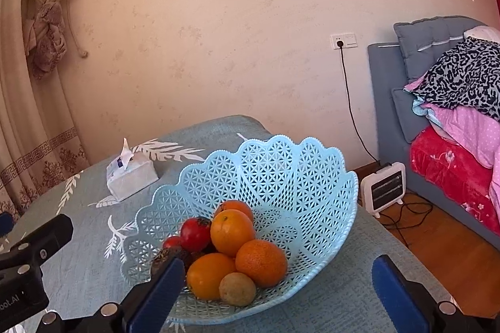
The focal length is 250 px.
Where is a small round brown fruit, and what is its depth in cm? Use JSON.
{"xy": [237, 290], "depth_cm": 14.8}
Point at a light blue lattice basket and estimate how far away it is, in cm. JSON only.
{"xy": [299, 190], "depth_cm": 25.2}
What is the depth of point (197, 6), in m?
0.901
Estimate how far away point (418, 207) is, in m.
1.230
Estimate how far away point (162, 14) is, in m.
0.863
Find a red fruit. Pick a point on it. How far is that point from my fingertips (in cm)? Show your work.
Where the fingertips would meet: pixel (277, 258), depth ≈ 12.9 cm
Red fruit: pixel (195, 229), depth ≈ 19.3 cm
Ahead = object depth - fingertip depth = 19.3 - 12.9 = 6.4 cm
Right of the fingertips ≈ -6.7 cm
Down from the fingertips ≈ -0.5 cm
Total distance = sqrt(ahead^2 + right^2 + down^2) = sqrt(6.4^2 + (-6.7)^2 + (-0.5)^2) = 9.3 cm
